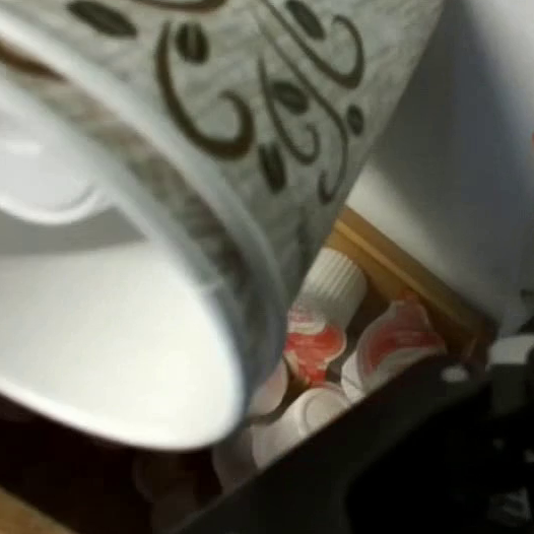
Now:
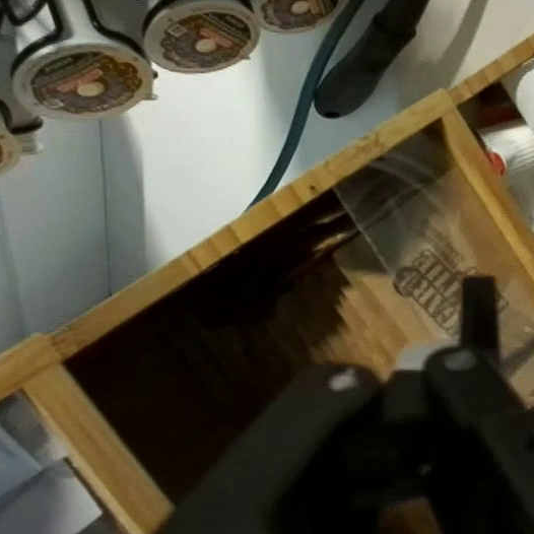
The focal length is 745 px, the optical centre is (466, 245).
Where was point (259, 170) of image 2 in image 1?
out of view
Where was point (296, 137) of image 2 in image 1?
out of view
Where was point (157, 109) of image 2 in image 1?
out of view
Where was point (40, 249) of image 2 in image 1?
out of view
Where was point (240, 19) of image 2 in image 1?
out of view
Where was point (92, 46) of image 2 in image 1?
out of view
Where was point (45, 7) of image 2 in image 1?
out of view
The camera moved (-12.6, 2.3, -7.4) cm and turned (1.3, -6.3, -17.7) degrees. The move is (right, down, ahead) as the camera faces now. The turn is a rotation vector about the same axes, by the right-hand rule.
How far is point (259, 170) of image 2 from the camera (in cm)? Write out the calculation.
In image 1: out of view, so can't triangulate
Depth by eye ≈ 58.8 cm
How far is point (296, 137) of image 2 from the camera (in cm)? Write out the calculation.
In image 1: out of view, so can't triangulate
Depth by eye ≈ 49.3 cm
